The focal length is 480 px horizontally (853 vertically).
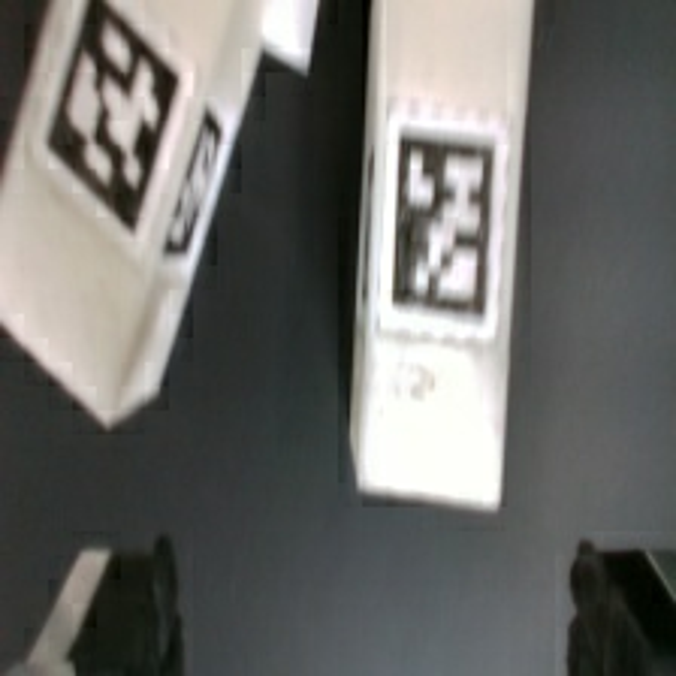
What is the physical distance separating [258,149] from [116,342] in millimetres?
48

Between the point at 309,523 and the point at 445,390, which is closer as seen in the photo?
the point at 445,390

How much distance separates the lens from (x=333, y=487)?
131 millimetres

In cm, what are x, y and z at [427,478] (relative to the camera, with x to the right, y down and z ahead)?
(1.9, 1.8, 10.5)

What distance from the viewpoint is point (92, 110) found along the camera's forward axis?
0.10 metres

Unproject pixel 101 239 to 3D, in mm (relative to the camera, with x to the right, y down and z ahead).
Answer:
(-51, -11, 100)

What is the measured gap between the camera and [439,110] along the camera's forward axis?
10.6 centimetres

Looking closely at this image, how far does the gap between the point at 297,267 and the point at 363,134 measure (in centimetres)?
2.8

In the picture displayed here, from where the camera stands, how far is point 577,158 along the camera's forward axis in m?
0.13

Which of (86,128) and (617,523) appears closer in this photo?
(86,128)

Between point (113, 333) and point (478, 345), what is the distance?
0.08 m

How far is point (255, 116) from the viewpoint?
13.1 cm

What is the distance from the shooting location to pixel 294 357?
0.13 meters

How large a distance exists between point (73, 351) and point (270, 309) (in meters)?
0.05

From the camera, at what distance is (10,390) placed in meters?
0.13

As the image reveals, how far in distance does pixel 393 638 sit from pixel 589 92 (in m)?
0.10

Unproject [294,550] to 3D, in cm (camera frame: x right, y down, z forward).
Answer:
(-1.3, 3.4, 13.1)

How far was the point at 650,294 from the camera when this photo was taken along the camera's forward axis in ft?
0.45

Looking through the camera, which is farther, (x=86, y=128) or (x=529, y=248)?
(x=529, y=248)

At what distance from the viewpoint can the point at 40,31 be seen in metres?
0.13

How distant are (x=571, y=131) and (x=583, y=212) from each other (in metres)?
0.01
